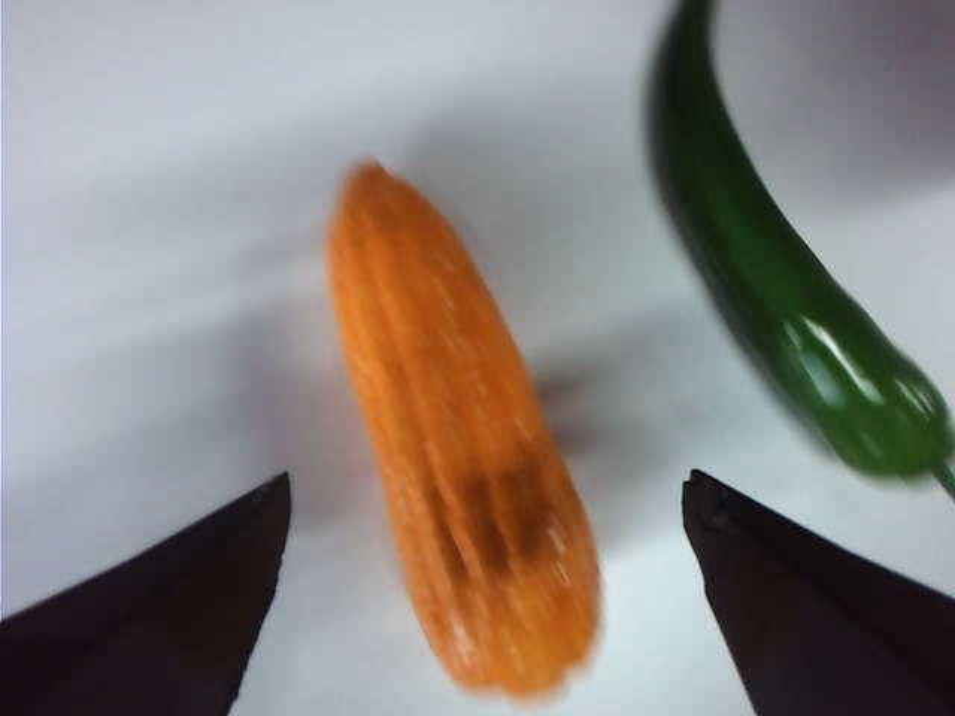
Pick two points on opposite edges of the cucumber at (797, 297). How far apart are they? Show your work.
True span ≈ 14.5 cm
Endpoints: (656, 55), (903, 479)
Span in pixels = √((903 - 656)² + (479 - 55)²) = 491 px
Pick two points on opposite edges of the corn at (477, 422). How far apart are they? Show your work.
True span ≈ 4.3 cm
Endpoints: (373, 451), (540, 405)
Span in pixels = √((540 - 373)² + (451 - 405)²) = 173 px
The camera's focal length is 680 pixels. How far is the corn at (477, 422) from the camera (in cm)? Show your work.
Distance from the camera = focal length × true span / span in pixels = 680 × 4.3 / 173 = 16.9 cm
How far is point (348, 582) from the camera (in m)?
0.205
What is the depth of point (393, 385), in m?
0.161
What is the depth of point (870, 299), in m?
0.213
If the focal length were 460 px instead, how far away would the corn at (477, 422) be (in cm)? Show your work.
Distance from the camera = focal length × true span / span in pixels = 460 × 4.3 / 173 = 11.4 cm
